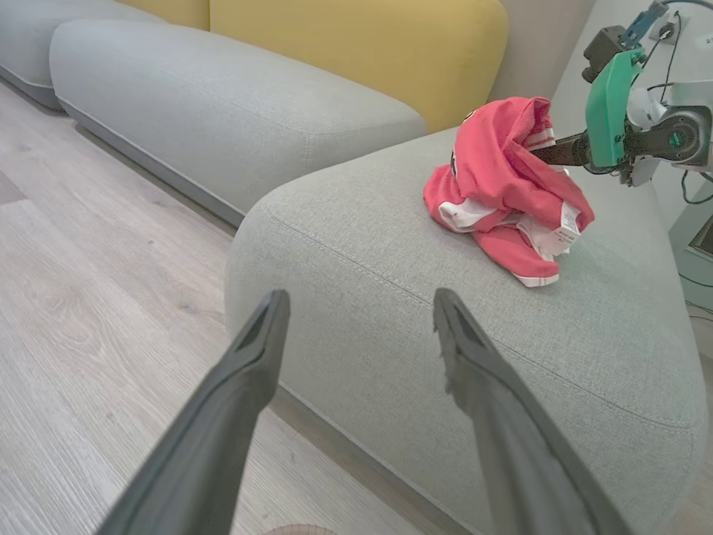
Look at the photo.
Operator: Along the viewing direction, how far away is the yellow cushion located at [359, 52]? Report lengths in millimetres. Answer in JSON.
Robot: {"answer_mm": 1138}
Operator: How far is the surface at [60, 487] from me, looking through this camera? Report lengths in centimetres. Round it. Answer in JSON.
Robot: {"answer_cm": 45}
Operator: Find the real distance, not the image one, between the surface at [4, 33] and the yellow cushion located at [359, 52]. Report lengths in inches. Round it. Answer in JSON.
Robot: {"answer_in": 51}
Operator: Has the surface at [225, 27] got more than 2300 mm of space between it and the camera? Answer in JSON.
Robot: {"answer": false}
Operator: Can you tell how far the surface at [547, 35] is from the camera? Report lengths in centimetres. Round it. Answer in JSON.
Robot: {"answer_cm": 106}
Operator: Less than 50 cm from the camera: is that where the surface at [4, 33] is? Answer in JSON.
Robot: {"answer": false}
